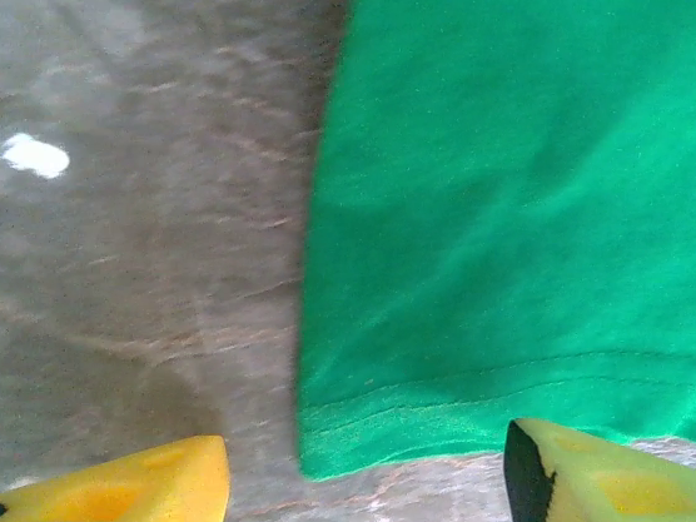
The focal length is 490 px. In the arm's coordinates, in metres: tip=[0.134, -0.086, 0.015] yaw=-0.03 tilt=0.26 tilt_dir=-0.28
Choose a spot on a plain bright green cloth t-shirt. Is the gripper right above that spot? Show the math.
Plain bright green cloth t-shirt: pixel (527, 213)
Spot straight below the gripper: (354, 413)
Error right in the image ≈ 0.033 m
Error up in the image ≈ 0.041 m
Image right, in the arm's axes = (cos(yaw), sin(yaw)) = (cos(-0.03), sin(-0.03)) = (1.000, -0.030)
Image up, in the arm's axes = (-sin(yaw), cos(yaw)) = (0.030, 1.000)
Move = error right * image right + error up * image up = 0.033 * (1.000, -0.030) + 0.041 * (0.030, 1.000) = (0.034, 0.040) m
Goal = tip + move = (0.134, -0.086) + (0.034, 0.040) = (0.168, -0.046) m
Distance to move = sqrt(0.034^2 + 0.040^2) = 0.052 m
Lined up (within 0.02 m)? 0.052 >= 0.02, so no
